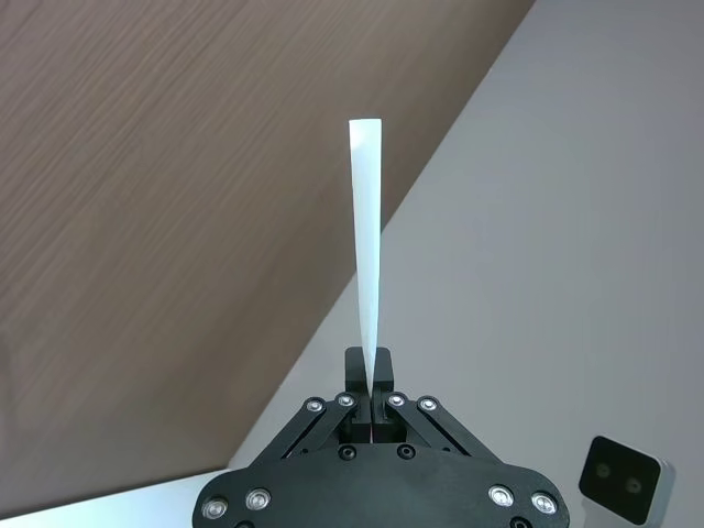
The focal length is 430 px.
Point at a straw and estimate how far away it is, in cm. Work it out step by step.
Pixel: (369, 253)
Edges: (365, 119), (365, 366)
Size in pixels = 366 - 119 = 247 px
Real size ≈ 8.7 cm
Distance from the camera = focal length × real size / size in pixels = 430 × 8.7 / 247 = 15.1 cm
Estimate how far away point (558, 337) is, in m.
0.675
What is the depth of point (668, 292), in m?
0.633
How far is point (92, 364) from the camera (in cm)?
38.2
